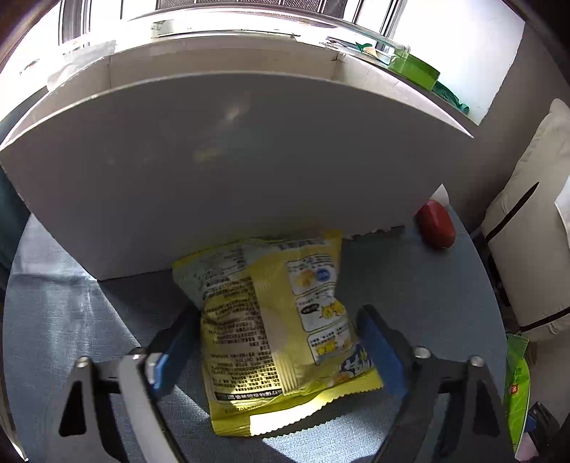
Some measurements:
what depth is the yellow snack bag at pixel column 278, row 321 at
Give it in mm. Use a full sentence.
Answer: Measured from the camera, the yellow snack bag at pixel column 278, row 321 is 88 millimeters away.
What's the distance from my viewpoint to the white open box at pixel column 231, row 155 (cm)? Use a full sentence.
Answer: Relative to the camera, the white open box at pixel column 231, row 155 sits at a depth of 7.9 centimeters.
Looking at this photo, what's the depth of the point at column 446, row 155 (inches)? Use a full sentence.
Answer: The point at column 446, row 155 lies at roughly 4.7 inches from the camera.
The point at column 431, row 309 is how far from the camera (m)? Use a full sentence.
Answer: Measured from the camera, the point at column 431, row 309 is 0.154 meters away.
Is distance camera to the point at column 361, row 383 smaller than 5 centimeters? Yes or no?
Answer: No.
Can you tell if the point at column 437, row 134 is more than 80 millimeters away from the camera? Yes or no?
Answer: Yes.
